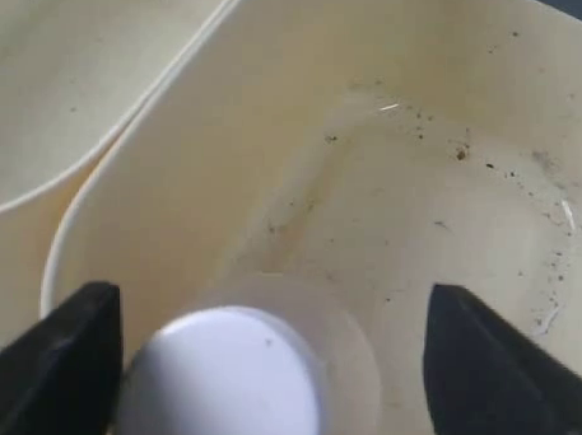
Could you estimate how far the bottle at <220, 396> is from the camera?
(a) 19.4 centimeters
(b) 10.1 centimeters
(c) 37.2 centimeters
(b) 10.1 centimeters
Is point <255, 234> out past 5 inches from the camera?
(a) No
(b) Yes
(b) Yes
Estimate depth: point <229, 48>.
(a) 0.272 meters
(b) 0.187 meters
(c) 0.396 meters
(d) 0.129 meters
(b) 0.187 meters
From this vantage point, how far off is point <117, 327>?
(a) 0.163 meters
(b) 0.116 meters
(b) 0.116 meters
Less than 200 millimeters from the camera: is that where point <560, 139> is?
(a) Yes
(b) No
(b) No
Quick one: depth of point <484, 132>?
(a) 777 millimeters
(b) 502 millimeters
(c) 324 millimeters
(c) 324 millimeters
